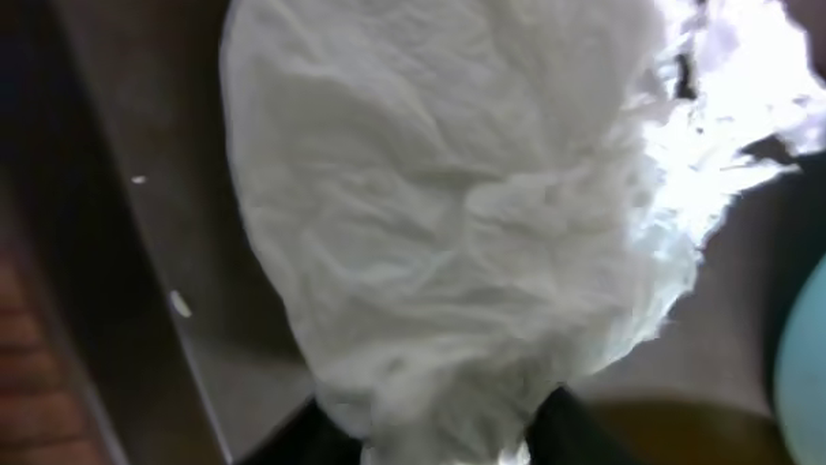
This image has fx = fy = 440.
From the fingertips, how would one move along the gripper's axes to arrive at the crumpled white tissue at (450, 222)?
Right: 0.3 cm; up: 3.7 cm; forward: 0.6 cm
